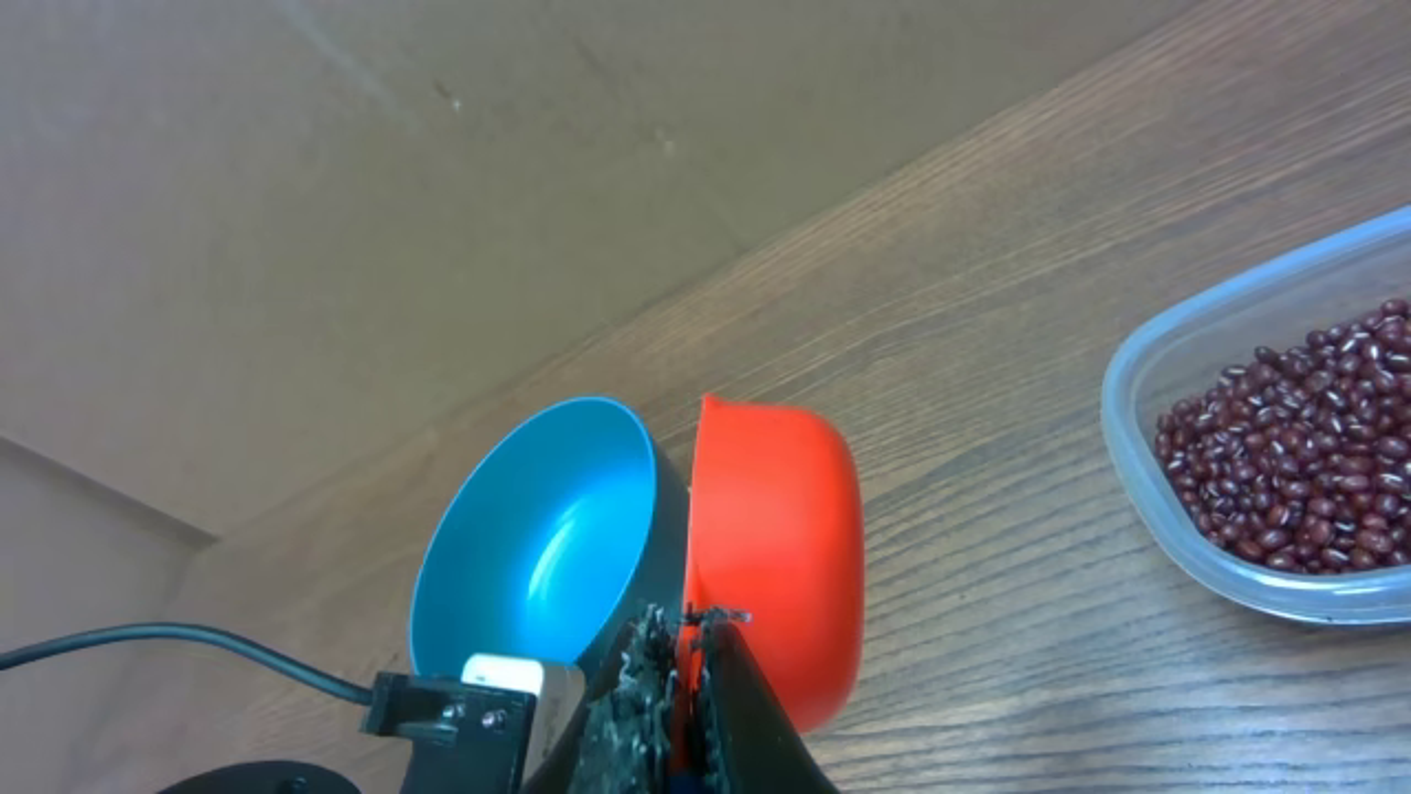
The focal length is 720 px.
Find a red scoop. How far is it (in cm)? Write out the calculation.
Position in the image: (779, 550)
Edges: (688, 563), (863, 563)
Size in pixels = 863 − 688 = 175 px
Physical size ≈ 2.7 cm
Depth = focal length × physical size ÷ size in pixels = 720 × 2.7 ÷ 175 = 11.1 cm
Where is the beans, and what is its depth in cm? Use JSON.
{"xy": [1304, 453], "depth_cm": 23.2}
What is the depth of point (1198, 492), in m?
0.250
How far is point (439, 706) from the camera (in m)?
0.242
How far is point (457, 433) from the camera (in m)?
0.692
